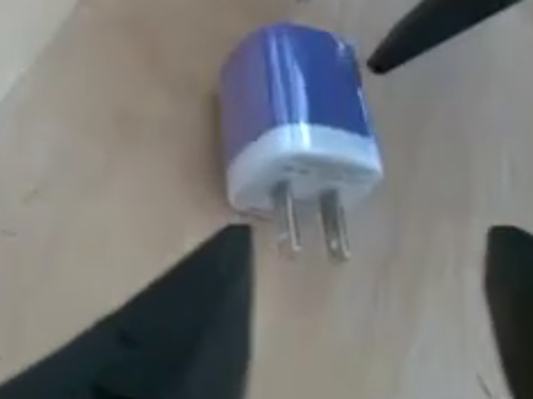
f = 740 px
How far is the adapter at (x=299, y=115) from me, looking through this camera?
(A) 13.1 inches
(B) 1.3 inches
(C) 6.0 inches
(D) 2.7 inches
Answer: (C) 6.0 inches
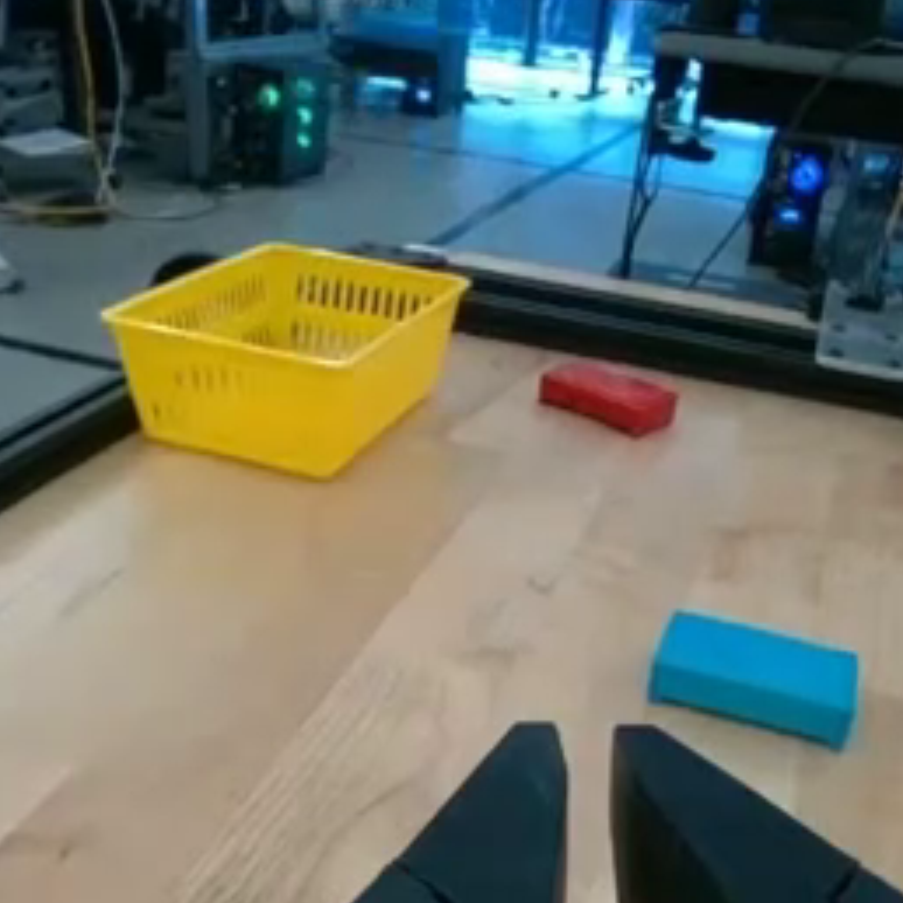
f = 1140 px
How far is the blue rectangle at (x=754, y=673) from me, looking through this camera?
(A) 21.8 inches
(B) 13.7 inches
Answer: (B) 13.7 inches
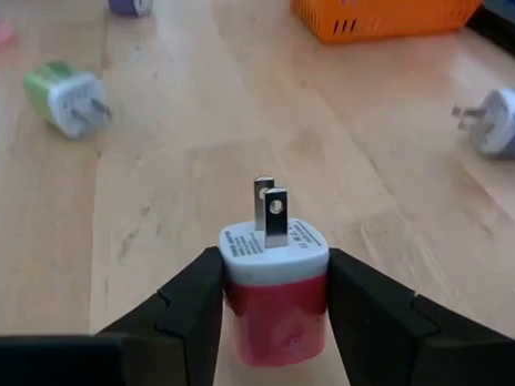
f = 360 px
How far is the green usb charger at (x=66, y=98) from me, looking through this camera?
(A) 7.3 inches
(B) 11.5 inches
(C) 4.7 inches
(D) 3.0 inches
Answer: (A) 7.3 inches
